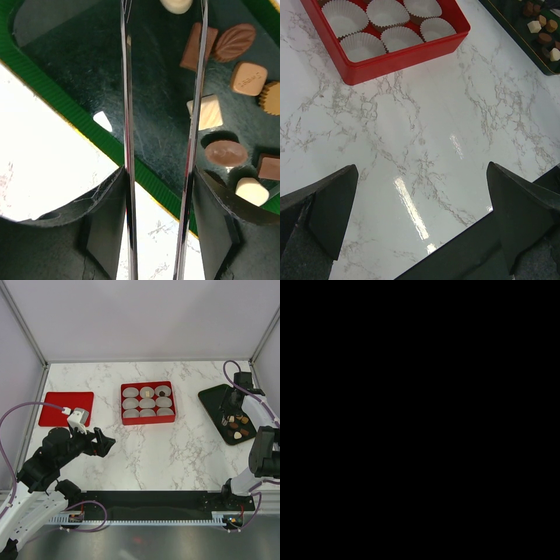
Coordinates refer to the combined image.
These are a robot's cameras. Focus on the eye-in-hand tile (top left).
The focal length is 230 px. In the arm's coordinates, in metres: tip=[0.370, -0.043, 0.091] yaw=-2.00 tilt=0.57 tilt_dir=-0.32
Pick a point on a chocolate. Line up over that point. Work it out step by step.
Chocolate: at (248, 78)
Spot straight below the gripper: (165, 138)
Gap right in the image ≈ 0.069 m
Gap up in the image ≈ 0.058 m
Image right, in the arm's axes = (cos(yaw), sin(yaw)) = (cos(-2.00), sin(-2.00)) = (-0.416, -0.909)
Image up, in the arm's axes = (-sin(yaw), cos(yaw)) = (0.909, -0.416)
Move = gap right × image right + gap up × image up = 0.069 × (-0.416, -0.909) + 0.058 × (0.909, -0.416) = (0.024, -0.087) m
Goal = tip + move = (0.370, -0.043) + (0.024, -0.087) = (0.394, -0.130) m
Distance to move = √(0.024² + (-0.087)²) = 0.090 m
Lined up before moving (within 0.02 m)? 0.090 ≥ 0.02, so no
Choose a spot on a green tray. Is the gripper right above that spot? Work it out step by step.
Green tray: at (47, 81)
Spot straight below the gripper: (165, 138)
Gap right in the image ≈ -0.107 m
Gap up in the image ≈ 0.056 m
Image right, in the arm's axes = (cos(yaw), sin(yaw)) = (cos(-2.00), sin(-2.00)) = (-0.416, -0.909)
Image up, in the arm's axes = (-sin(yaw), cos(yaw)) = (0.909, -0.416)
Move = gap right × image right + gap up × image up = -0.107 × (-0.416, -0.909) + 0.056 × (0.909, -0.416) = (0.095, 0.074) m
Goal = tip + move = (0.370, -0.043) + (0.095, 0.074) = (0.465, 0.031) m
Distance to move = √(0.095² + 0.074²) = 0.120 m
Lined up (within 0.02 m)? 0.120 ≥ 0.02, so no
